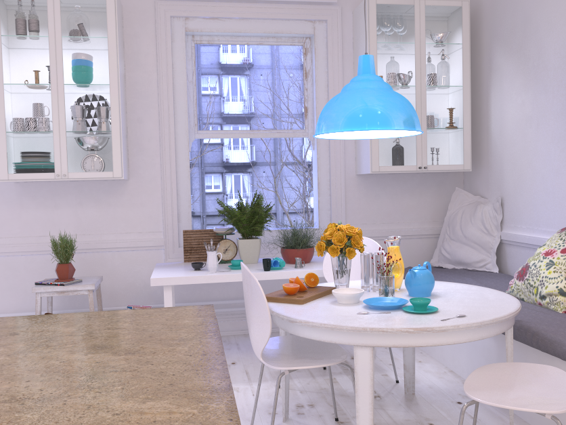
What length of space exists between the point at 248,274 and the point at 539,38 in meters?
2.72

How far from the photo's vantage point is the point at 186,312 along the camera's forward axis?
5.13 ft

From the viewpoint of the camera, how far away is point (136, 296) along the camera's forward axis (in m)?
4.66

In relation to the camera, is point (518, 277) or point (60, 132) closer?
point (518, 277)

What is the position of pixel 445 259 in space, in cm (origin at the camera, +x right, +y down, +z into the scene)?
(129, 37, 471)

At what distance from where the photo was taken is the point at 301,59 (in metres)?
4.94

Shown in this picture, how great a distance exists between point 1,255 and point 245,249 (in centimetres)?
185

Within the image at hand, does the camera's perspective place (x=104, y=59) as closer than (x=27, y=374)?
No

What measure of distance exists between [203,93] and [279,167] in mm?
3414

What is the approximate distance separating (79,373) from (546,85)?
364 cm

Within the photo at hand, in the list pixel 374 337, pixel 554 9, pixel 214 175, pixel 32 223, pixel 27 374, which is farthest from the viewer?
pixel 214 175

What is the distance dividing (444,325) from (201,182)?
6092 millimetres

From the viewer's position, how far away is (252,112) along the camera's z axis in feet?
16.1

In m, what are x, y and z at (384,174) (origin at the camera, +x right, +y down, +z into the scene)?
(0.84, -0.31, 4.94)

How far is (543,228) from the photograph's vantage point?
3.93 meters

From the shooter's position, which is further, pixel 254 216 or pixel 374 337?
pixel 254 216

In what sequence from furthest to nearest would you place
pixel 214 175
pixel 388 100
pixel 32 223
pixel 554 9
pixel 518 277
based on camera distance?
pixel 214 175, pixel 32 223, pixel 554 9, pixel 518 277, pixel 388 100

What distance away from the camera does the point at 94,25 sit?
4158mm

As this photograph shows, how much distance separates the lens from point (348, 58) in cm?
485

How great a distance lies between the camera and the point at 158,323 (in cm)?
144

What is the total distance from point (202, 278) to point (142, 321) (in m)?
2.27

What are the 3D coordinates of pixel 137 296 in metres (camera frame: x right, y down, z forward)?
(-1.13, 0.65, 4.67)

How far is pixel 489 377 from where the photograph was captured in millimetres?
2196
